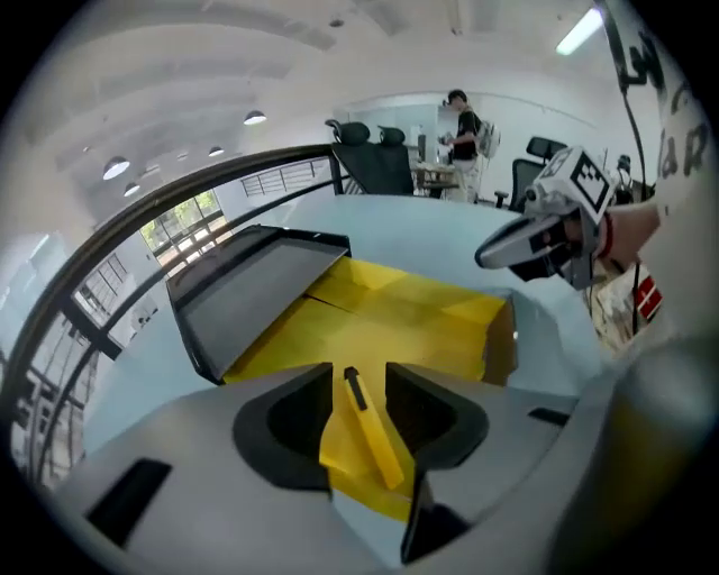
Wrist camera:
* **the spot at pixel (361,308) observed depth:** 211 millimeters
* **box floor position in the image:** (417,321)
* **the spot at pixel (451,226) to the spot at pixel (449,221) dist:** 34 millimeters
